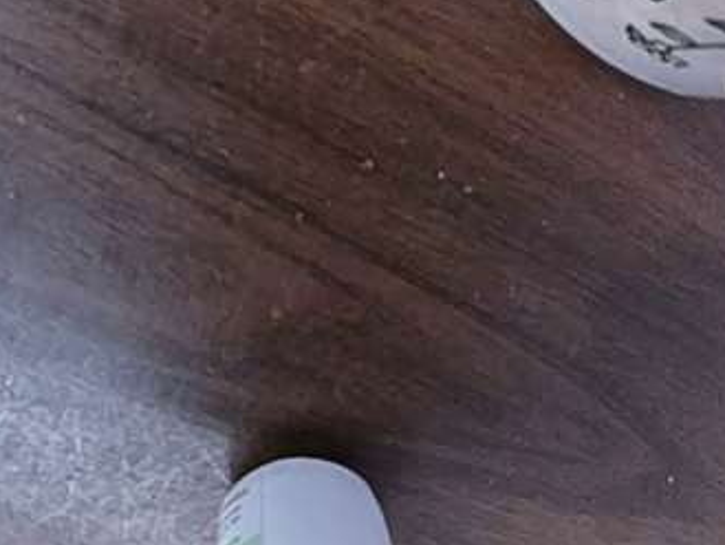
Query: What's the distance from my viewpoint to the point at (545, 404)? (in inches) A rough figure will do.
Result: 5 inches
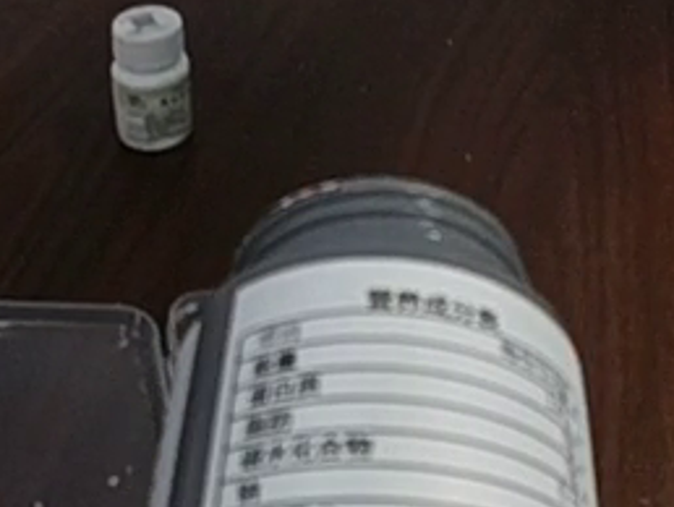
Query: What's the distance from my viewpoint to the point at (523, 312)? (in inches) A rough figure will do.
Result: 4 inches
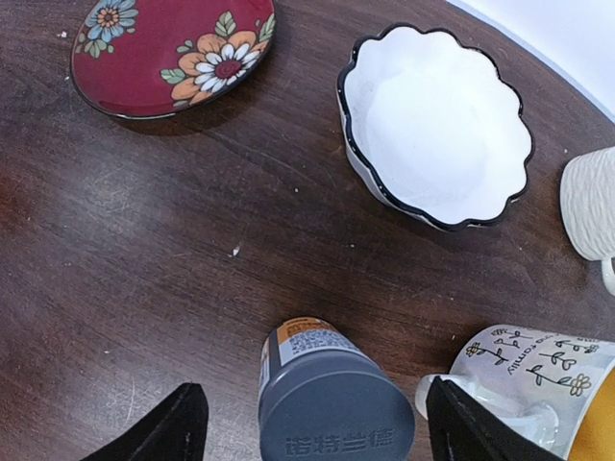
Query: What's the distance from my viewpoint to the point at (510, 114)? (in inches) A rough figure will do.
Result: 8 inches
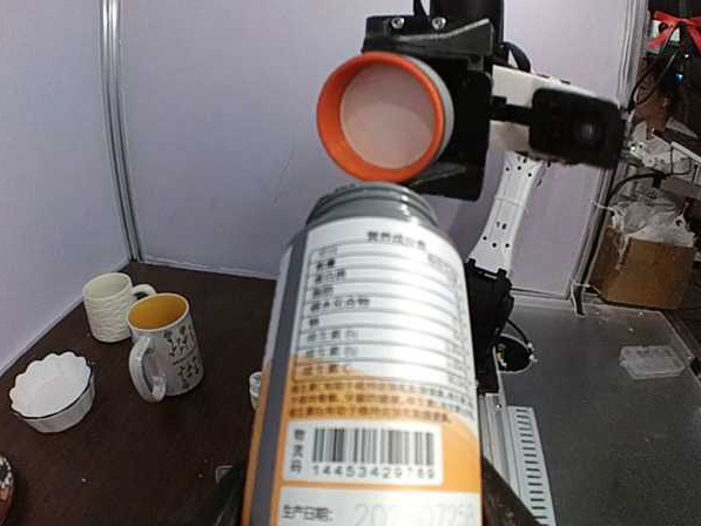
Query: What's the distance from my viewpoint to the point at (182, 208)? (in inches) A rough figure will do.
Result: 33 inches
